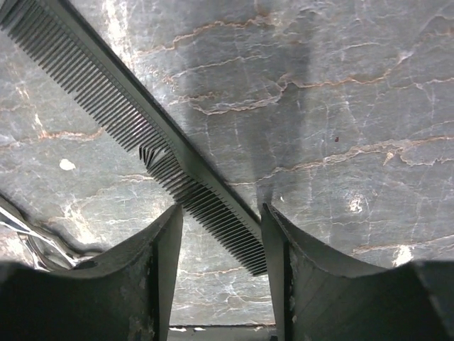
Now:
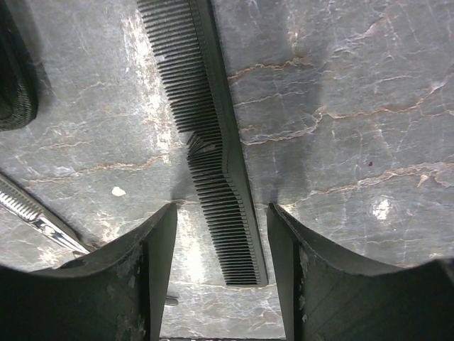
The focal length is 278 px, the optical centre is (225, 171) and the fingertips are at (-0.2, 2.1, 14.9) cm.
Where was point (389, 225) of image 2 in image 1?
[355, 206]
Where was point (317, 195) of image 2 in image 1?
[282, 172]
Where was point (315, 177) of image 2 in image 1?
[279, 153]
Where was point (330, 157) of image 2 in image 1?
[296, 131]
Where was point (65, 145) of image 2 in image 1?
[2, 109]
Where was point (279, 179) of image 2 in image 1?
[241, 154]
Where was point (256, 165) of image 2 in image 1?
[217, 138]
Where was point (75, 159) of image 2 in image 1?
[15, 126]
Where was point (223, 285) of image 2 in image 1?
[185, 270]
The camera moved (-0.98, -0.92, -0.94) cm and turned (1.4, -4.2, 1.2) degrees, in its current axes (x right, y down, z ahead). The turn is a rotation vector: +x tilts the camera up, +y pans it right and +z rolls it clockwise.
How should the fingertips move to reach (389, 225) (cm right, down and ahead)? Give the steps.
In image 1: (355, 206)
Lens distortion: small
Corrected for the turn = (355, 206) rotated by (-1.4, 4.2, -1.2) degrees = (382, 211)
Shift in y = 211 − 225 = -14 px
Pixels from centre = 211 − 171 = 40 px
Depth = (focal length × move down − pixels from centre × move ahead) / shift = (278 × (-0.92) − 40 × (-0.94)) / (-14) = (-255.76 − (-37.6)) / (-14) = -218.16 / (-14) = 15.6 cm
Right of the camera = (x − centre x) × depth / focal length = (389 − 225) × 15.6 / 278 = 9.2 cm
Down from the camera = (y − centre y) × depth / focal length = (225 − 171) × 15.6 / 278 = 3.0 cm
Offset = (right, down, depth) − fingertips = (9.2, 3.0, 15.6) − (-0.2, 2.1, 14.9) = (9.4, 0.9, 0.7) cm
Between the fingers? no
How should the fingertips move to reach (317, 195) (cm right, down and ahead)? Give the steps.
In image 1: (282, 172)
Lens distortion: small
Corrected for the turn = (282, 172) rotated by (-1.4, 4.2, -1.2) degrees = (304, 177)
Shift in y = 177 − 195 = -18 px
Pixels from centre = 177 − 171 = 6 px
Depth = (focal length × move down − pixels from centre × move ahead) / shift = (278 × (-0.92) − 6 × (-0.94)) / (-18) = (-255.76 − (-5.64)) / (-18) = -250.12 / (-18) = 13.9 cm
Right of the camera = (x − centre x) × depth / focal length = (317 − 225) × 13.9 / 278 = 4.6 cm
Down from the camera = (y − centre y) × depth / focal length = (195 − 171) × 13.9 / 278 = 1.2 cm
Offset = (right, down, depth) − fingertips = (4.6, 1.2, 13.9) − (-0.2, 2.1, 14.9) = (4.8, -0.9, -1.0) cm
Between the fingers? maybe
